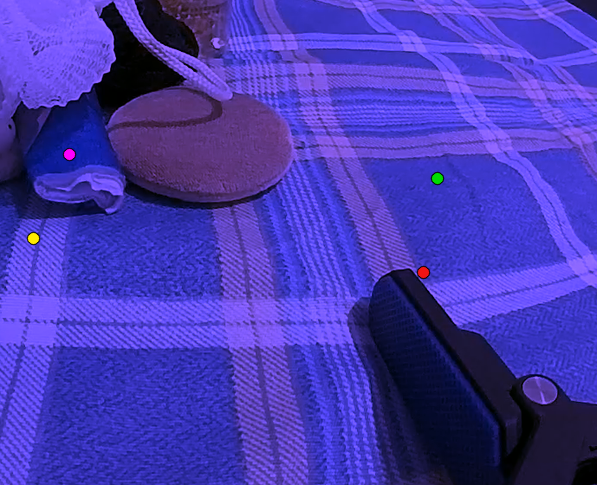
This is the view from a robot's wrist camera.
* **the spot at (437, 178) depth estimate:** 167 millimetres
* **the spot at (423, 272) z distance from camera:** 134 millimetres
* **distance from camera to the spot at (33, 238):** 116 millimetres
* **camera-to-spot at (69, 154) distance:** 120 millimetres
